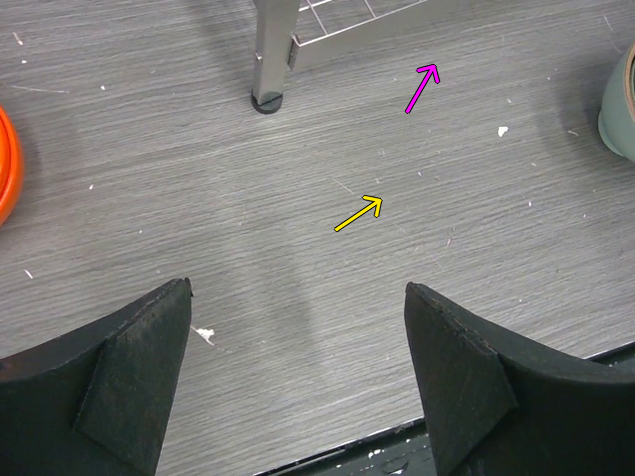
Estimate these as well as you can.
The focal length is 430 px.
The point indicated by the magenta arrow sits 0.35m from the camera.
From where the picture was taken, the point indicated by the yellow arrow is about 0.32m away.
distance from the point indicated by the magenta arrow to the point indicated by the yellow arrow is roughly 0.12m
